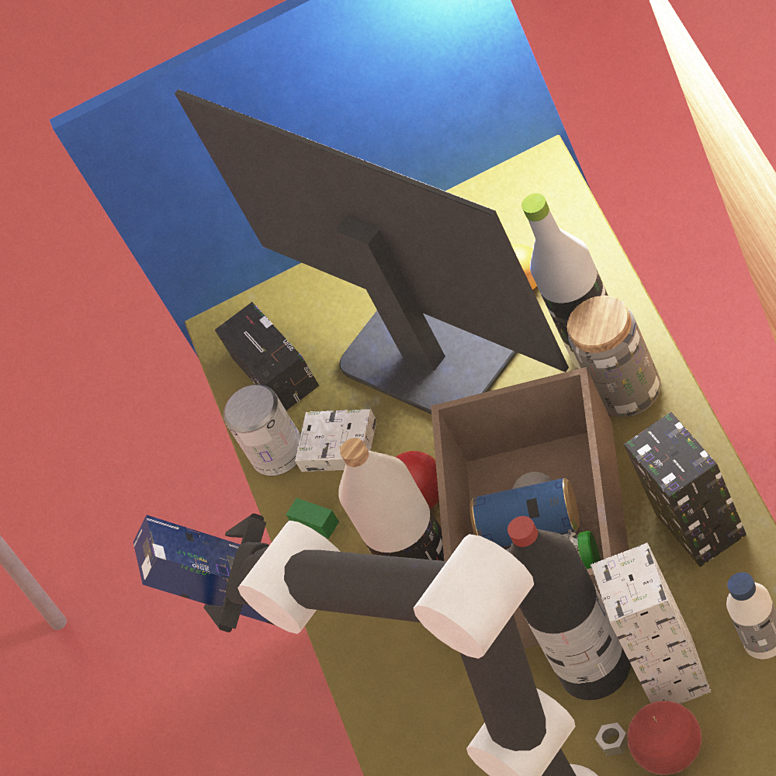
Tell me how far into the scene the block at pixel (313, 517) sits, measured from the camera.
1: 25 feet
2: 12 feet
2
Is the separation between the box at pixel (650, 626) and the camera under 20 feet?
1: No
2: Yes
2
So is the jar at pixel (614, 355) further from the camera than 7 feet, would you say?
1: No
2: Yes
2
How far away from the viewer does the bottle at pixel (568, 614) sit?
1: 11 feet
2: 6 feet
1
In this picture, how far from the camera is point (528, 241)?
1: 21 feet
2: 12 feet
2
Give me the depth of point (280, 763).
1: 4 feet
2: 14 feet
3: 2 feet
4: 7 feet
2
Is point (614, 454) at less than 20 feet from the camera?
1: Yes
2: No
1
